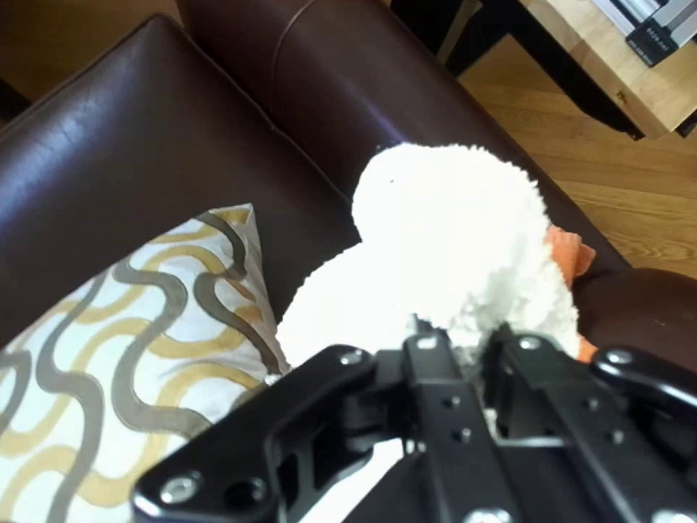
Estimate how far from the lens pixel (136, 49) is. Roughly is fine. 74 cm, roughly.
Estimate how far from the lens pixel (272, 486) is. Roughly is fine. 9 cm, roughly.
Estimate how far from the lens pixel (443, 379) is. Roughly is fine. 11 cm, roughly.
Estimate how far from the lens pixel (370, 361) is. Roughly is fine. 12 cm, roughly.
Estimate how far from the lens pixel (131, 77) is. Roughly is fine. 73 cm, roughly.
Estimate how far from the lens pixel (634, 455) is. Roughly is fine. 8 cm, roughly.
